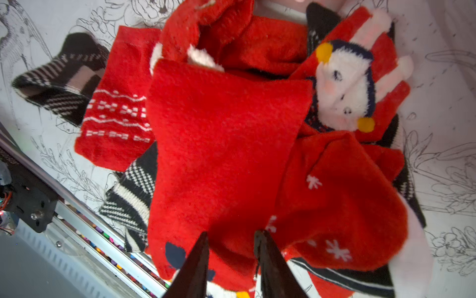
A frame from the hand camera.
lateral correction for the metal rail at x=92, y=231 (meters; positive means right): -0.20
the metal rail at x=92, y=231 ahead of fingertips along the gripper's pointing direction (meters): 0.10
